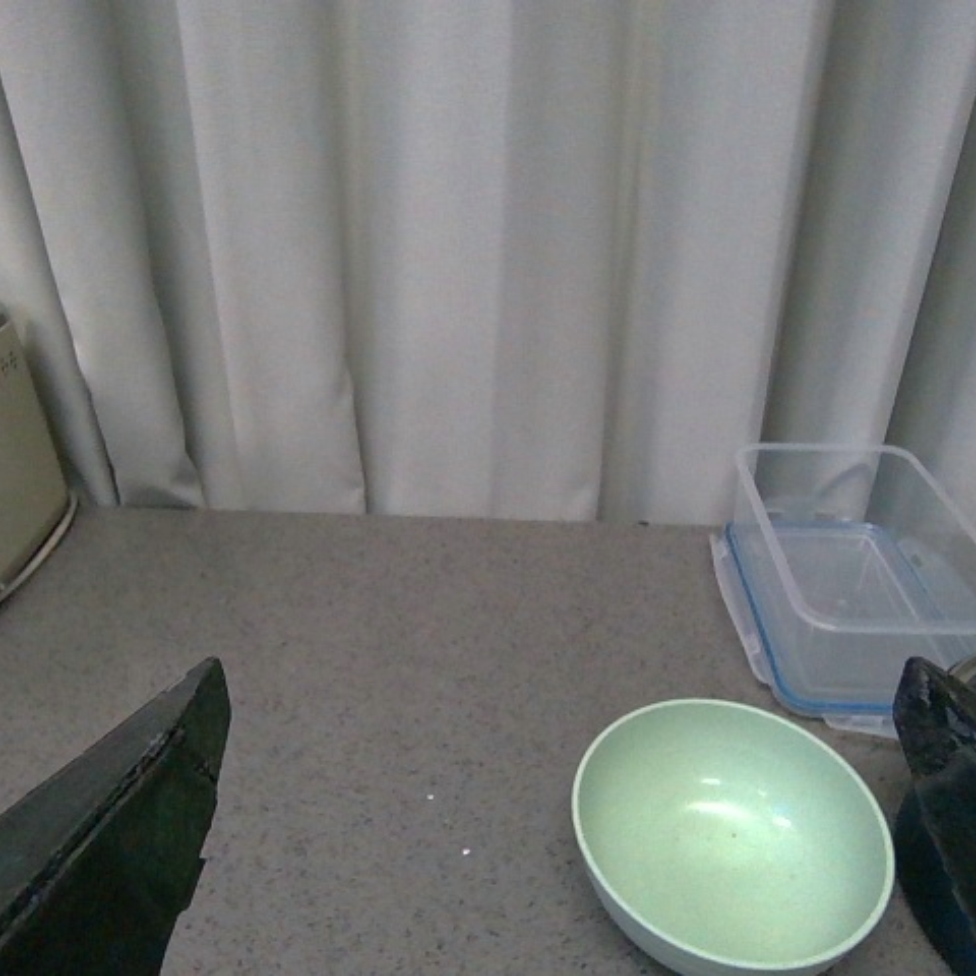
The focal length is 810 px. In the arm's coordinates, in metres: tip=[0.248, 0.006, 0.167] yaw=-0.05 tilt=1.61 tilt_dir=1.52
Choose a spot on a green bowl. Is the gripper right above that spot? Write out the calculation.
Green bowl: at (735, 834)
Spot straight below the gripper: below the image
Gap right in the image: about 0.111 m
Gap up in the image: about 0.201 m
Image right, in the arm's axes = (cos(yaw), sin(yaw)) = (cos(-0.05), sin(-0.05)) = (0.999, -0.050)
Image up, in the arm's axes = (-sin(yaw), cos(yaw)) = (0.050, 0.999)
Move = gap right * image right + gap up * image up = 0.111 * (0.999, -0.050) + 0.201 * (0.050, 0.999) = (0.121, 0.195) m
Goal = tip + move = (0.248, 0.006) + (0.121, 0.195) = (0.369, 0.201) m
Length of the move = sqrt(0.121^2 + 0.195^2) = 0.229 m
Lined up (within 0.02 m)? 0.229 >= 0.02, so no
